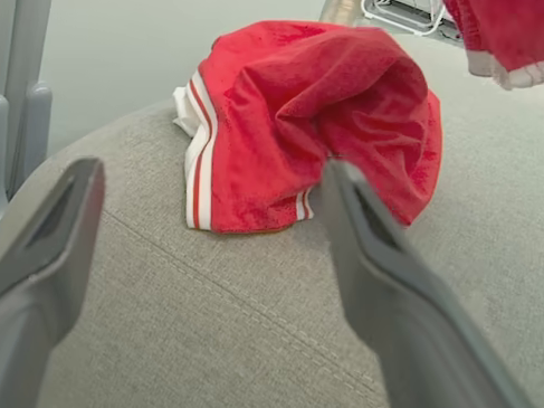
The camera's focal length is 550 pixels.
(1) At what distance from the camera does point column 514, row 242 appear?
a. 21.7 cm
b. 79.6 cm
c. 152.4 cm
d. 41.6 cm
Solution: d
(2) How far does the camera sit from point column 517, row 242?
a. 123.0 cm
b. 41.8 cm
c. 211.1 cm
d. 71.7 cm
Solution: b
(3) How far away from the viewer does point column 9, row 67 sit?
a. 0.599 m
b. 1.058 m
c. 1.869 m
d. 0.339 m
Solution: a
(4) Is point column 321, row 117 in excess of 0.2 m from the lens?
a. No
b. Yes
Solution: b
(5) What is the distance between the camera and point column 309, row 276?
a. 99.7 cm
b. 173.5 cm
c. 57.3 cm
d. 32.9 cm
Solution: d
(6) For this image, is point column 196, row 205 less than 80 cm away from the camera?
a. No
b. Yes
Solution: b
